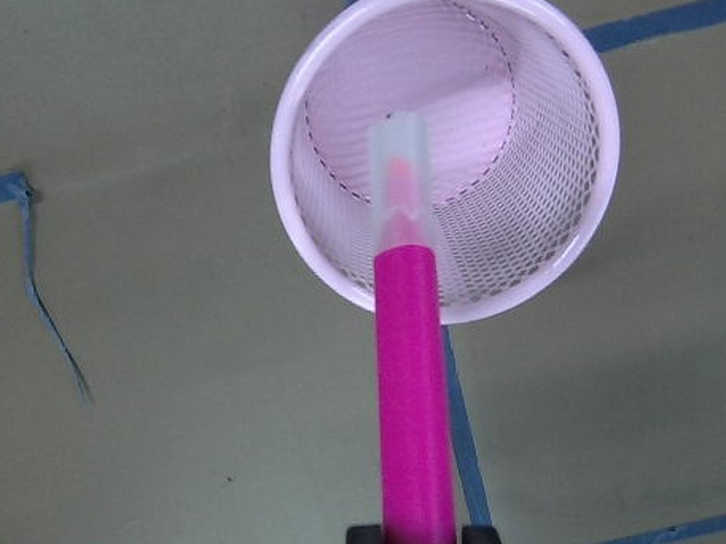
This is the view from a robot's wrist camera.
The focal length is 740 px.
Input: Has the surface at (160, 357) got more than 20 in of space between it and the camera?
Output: No.
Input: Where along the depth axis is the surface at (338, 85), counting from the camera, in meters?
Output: About 0.28 m.
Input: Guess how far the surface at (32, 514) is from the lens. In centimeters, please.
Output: About 35 cm.
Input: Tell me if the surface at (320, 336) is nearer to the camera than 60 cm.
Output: Yes.
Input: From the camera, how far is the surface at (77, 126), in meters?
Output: About 0.28 m.
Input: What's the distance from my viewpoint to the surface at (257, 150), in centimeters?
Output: About 29 cm.
